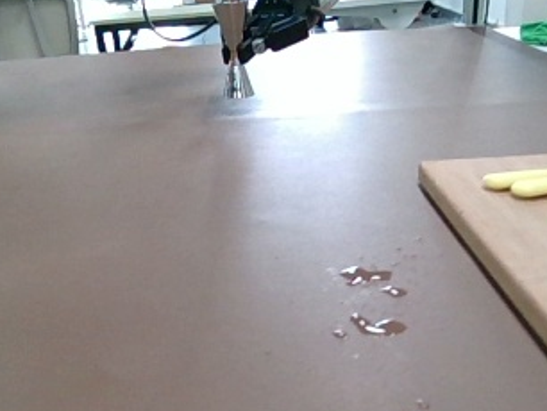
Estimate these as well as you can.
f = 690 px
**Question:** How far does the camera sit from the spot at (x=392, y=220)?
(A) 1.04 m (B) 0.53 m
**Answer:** (B) 0.53 m

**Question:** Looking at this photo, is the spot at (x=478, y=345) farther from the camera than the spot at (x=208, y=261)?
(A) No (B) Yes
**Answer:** (A) No

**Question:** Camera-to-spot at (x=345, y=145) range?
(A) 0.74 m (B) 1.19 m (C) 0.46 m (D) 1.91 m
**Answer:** (A) 0.74 m

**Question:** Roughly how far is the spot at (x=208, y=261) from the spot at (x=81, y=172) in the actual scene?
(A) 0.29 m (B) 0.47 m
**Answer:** (A) 0.29 m

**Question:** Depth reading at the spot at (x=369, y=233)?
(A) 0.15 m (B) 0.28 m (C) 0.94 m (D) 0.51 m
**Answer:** (D) 0.51 m

